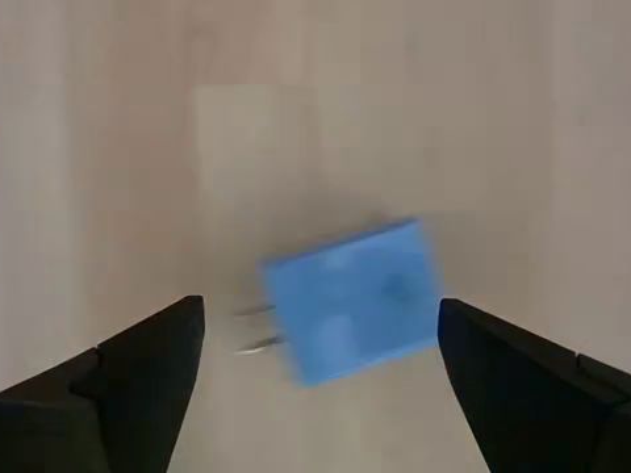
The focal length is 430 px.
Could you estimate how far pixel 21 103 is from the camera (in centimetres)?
15.8

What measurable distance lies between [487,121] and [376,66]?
4.8 centimetres

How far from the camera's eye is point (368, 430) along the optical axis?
0.17m

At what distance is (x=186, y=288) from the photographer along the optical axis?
0.543 ft

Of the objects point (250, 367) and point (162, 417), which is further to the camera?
point (250, 367)

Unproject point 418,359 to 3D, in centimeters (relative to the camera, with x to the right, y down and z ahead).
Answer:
(4.1, 4.9, 17.3)

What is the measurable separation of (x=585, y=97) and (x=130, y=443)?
193mm

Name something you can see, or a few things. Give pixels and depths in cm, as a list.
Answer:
- small blue block [352,301]: 14.7 cm

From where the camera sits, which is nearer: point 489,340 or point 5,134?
point 489,340

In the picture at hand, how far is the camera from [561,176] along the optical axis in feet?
0.57

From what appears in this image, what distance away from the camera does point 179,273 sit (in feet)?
0.54

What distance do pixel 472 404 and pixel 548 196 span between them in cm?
11.2

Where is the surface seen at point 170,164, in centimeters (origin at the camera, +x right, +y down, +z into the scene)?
(-5.7, -2.8, 16.3)

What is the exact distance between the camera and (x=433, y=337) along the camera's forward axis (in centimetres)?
15.0

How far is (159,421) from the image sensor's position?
7.6 cm

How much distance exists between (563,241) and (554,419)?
124mm

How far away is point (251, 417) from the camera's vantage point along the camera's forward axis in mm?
169
